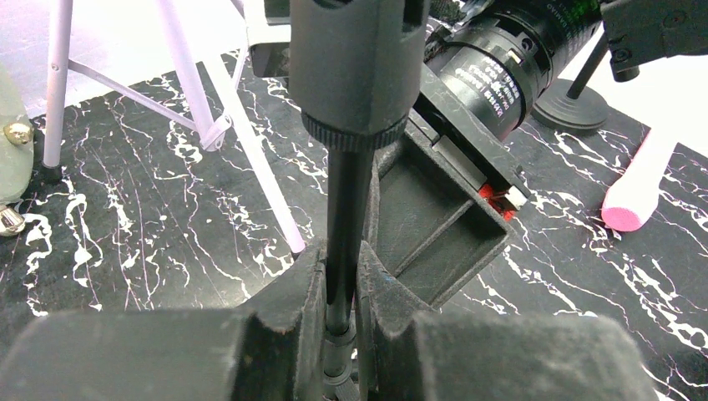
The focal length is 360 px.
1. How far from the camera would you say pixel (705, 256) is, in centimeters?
37.9 centimeters
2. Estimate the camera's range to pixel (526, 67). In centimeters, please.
16.5 centimeters
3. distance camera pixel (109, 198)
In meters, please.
0.392 meters
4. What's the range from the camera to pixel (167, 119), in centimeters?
47.4 centimeters
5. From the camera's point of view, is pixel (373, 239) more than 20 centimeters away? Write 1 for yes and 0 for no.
0
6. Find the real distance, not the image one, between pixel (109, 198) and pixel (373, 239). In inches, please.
14.4 inches
